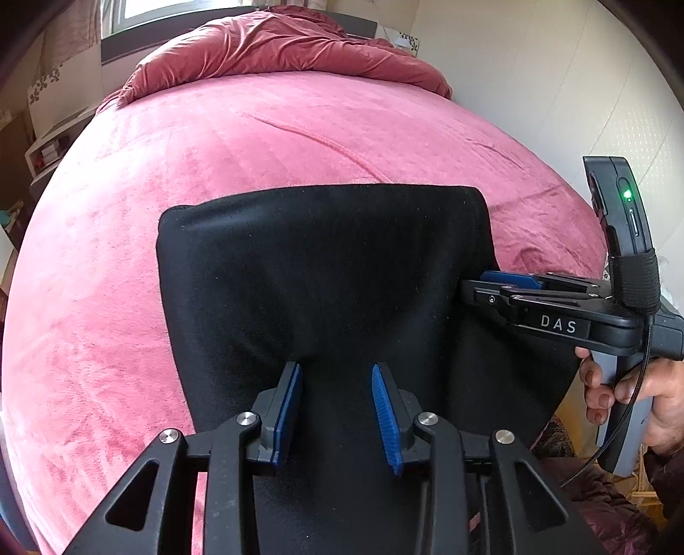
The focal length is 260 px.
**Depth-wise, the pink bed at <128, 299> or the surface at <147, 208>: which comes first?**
The pink bed at <128, 299>

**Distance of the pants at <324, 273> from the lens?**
About 6.5 inches

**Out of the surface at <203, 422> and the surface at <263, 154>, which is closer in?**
The surface at <203, 422>

